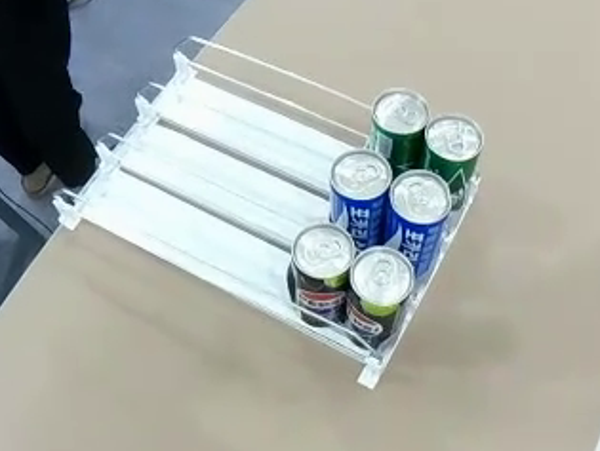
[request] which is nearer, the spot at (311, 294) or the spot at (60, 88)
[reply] The spot at (311, 294).
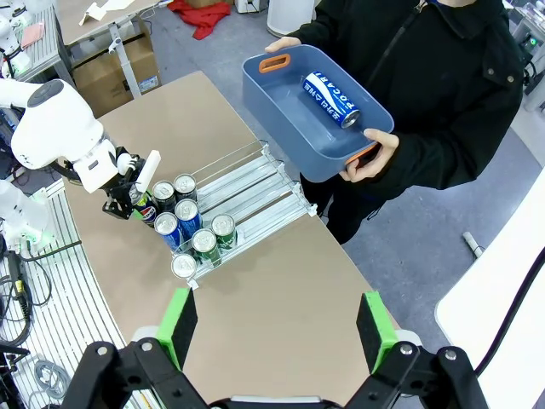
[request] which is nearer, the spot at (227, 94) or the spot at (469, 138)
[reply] The spot at (469, 138).
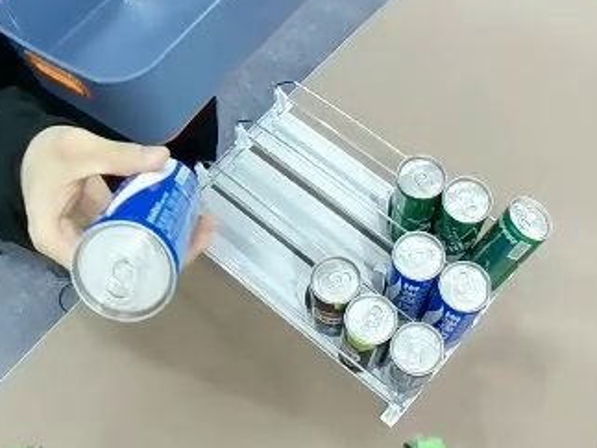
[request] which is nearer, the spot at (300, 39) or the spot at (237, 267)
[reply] The spot at (237, 267).
